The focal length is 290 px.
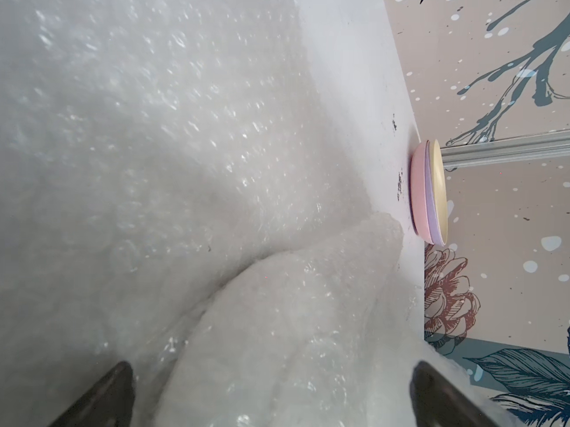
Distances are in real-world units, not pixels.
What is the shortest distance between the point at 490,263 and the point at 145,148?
0.784 metres

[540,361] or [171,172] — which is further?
[540,361]

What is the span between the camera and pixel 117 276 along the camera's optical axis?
0.090m

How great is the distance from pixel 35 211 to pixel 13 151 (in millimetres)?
15

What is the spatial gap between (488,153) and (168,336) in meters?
0.880

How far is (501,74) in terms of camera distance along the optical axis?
1.947ft

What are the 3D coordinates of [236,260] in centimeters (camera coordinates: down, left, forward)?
(2.1, 2.3, 13.8)

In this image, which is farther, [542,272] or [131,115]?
[542,272]

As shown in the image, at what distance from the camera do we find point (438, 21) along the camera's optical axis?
0.518 metres

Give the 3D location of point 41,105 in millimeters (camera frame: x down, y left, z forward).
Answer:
(-27, 65, 74)

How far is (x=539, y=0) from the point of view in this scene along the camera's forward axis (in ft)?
1.546

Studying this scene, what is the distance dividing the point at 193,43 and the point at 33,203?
0.084 m

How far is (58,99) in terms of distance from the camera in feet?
0.255

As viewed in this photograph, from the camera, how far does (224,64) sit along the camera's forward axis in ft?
0.446

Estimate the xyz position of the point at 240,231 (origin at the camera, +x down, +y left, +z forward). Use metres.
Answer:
(0.008, 0.022, 0.141)

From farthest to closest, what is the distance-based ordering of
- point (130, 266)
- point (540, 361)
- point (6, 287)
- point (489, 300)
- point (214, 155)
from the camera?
point (489, 300) → point (540, 361) → point (214, 155) → point (130, 266) → point (6, 287)

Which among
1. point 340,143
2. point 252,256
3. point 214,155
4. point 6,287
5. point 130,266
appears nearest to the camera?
point 6,287

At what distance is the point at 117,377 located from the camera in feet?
0.278

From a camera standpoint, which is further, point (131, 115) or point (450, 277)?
point (450, 277)

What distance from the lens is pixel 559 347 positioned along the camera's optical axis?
1.897 ft

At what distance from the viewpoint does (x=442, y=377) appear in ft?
0.286

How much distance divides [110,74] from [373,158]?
320 millimetres

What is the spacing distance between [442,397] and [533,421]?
703 mm
